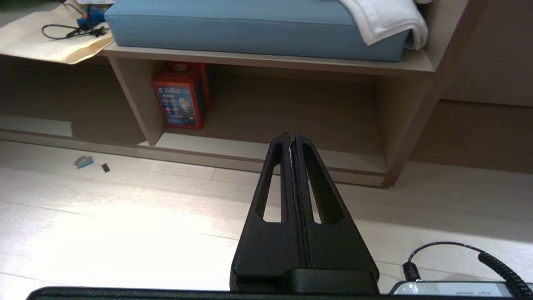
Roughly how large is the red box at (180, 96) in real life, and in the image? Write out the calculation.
True size ≈ 20.0 cm
Endpoints: (176, 72), (185, 127)
Size in pixels = sqrt((185 - 176)^2 + (127 - 72)^2) = 56 px
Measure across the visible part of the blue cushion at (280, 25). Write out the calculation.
True size ≈ 70.9 cm
Endpoints: (105, 15), (407, 33)
Size in pixels = sqrt((407 - 105)^2 + (33 - 15)^2) = 303 px
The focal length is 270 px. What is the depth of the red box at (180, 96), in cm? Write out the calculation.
Distance = focal length * true size / size in pixels = 270 * 20.0 / 56 = 96.4 cm
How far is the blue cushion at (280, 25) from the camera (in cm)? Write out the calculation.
Distance = focal length * true size / size in pixels = 270 * 70.9 / 303 = 63.2 cm
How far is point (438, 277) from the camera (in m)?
0.69
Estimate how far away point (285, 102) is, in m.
1.10
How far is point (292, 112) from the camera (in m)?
1.05
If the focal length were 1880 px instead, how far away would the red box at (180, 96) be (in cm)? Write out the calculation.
Distance = focal length * true size / size in pixels = 1880 * 20.0 / 56 = 671.4 cm
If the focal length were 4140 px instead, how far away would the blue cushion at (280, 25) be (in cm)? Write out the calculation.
Distance = focal length * true size / size in pixels = 4140 * 70.9 / 303 = 968.7 cm
